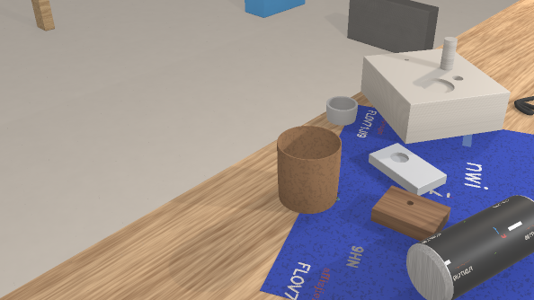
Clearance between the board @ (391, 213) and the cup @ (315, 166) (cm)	4
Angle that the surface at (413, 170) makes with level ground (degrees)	0
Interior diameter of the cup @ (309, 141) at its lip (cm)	6
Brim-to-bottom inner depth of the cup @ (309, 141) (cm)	6
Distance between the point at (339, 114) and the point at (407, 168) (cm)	13
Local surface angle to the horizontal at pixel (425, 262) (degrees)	90
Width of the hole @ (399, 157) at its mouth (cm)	2
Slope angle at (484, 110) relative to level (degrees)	90
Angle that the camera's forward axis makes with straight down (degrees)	57
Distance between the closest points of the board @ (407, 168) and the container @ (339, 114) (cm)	8
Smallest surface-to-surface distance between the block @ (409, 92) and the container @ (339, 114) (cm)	4
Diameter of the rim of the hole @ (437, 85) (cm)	4
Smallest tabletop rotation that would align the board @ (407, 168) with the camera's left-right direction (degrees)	59
